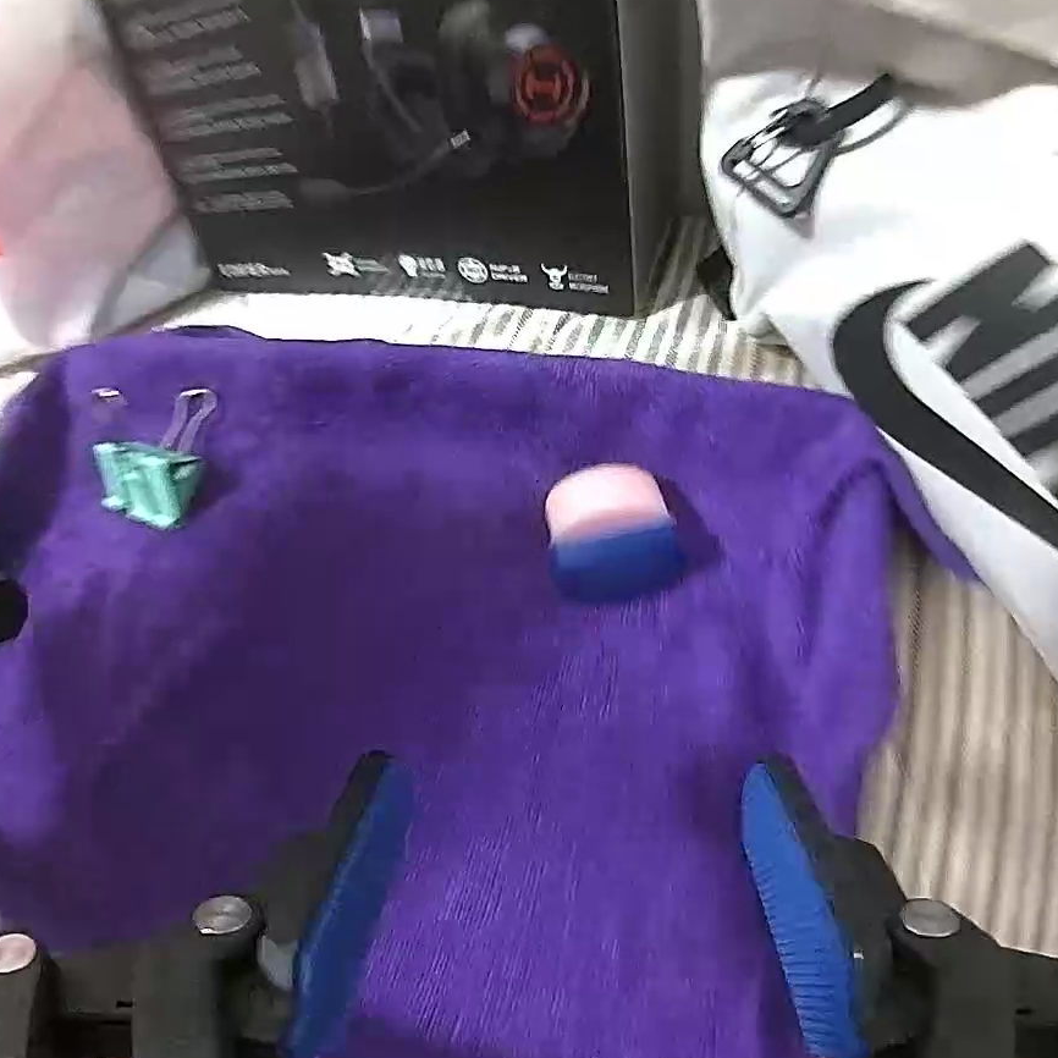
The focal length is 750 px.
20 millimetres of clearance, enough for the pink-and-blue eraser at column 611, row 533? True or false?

false

